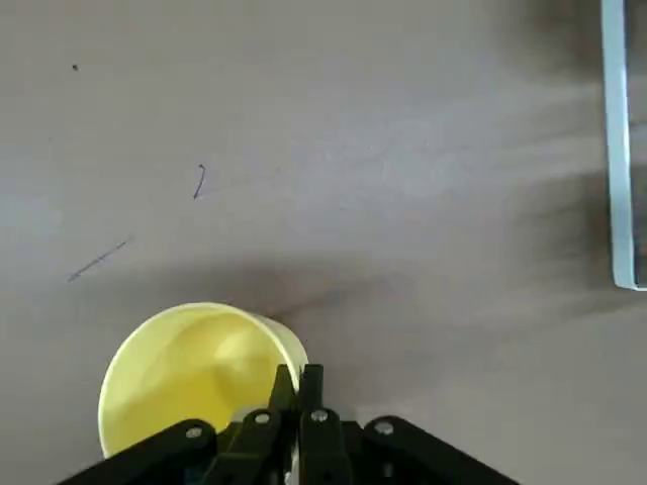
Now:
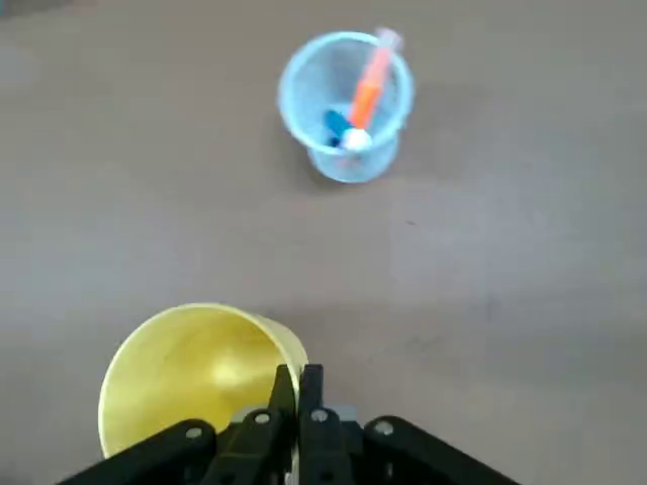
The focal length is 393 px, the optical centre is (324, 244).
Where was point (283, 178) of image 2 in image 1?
out of view
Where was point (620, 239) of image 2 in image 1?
[371, 84]
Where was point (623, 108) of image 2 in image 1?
out of view
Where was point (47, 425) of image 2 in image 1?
out of view
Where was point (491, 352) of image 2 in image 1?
[197, 257]
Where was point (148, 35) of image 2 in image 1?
out of view
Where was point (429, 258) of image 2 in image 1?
[101, 121]
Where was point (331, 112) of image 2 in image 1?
out of view
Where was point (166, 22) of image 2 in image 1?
out of view
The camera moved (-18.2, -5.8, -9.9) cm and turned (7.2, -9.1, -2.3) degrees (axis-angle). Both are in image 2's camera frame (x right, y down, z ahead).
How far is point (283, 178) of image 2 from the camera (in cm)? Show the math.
Match in image 1: out of view, so can't triangulate
Depth by eye: about 37.3 cm
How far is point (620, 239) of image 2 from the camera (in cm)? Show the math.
Match in image 1: (371, 84)
Lens distortion: small
With the camera's turn undone = (371, 84) rotated by (-7.2, 9.1, 2.3) degrees = (438, 138)
Shift in x = 438 - 620 = -182 px
Pixels from centre = 438 - 324 = 114 px
Depth = (focal length * move right - pixels from centre * move ahead) / shift = (393 * (-18.2) - 114 * (-9.9)) / (-182) = (-7152.6 - (-1128.6)) / (-182) = -6024 / (-182) = 33.1 cm
